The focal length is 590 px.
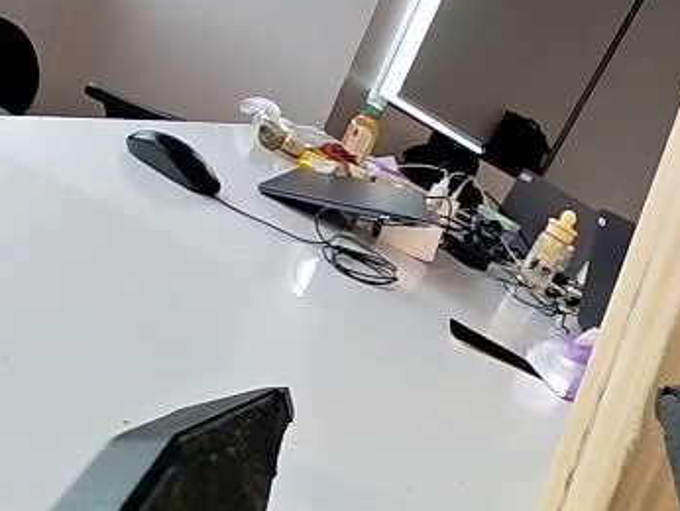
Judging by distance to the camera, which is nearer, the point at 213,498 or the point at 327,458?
the point at 213,498

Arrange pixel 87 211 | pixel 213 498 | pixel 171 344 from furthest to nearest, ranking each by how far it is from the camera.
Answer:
pixel 87 211 > pixel 171 344 > pixel 213 498

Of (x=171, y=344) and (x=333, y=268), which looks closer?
(x=171, y=344)

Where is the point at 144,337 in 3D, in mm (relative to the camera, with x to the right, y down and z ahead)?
(-108, 48, 363)

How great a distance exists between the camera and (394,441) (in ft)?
1.208

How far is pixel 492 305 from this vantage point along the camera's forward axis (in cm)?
90.6

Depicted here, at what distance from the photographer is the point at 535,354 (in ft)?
2.255

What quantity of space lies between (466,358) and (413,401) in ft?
0.582

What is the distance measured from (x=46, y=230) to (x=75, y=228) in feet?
0.082

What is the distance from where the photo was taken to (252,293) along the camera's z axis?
0.499 m

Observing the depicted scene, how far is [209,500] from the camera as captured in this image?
0.075m

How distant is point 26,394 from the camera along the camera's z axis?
277mm

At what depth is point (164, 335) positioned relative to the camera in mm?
375

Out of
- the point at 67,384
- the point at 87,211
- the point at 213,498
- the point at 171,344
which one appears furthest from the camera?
the point at 87,211

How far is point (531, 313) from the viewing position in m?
0.998

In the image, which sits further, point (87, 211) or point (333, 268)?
point (333, 268)

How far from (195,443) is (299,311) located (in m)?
0.434

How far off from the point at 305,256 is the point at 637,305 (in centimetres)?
54.1

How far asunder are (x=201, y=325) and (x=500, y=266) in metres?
1.030

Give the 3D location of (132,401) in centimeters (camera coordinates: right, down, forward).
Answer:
(-9.7, 7.1, 30.1)

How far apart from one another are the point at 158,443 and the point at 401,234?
882 mm

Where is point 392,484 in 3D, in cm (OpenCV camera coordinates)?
(2.7, 12.8, 32.2)

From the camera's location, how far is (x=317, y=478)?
0.981 ft
